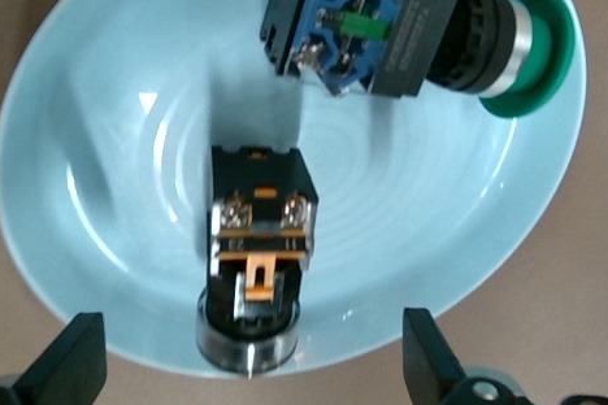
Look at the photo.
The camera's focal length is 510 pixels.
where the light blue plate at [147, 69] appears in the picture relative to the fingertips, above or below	above
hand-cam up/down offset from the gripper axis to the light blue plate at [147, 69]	0.08 m up
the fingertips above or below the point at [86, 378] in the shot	above
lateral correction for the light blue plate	left
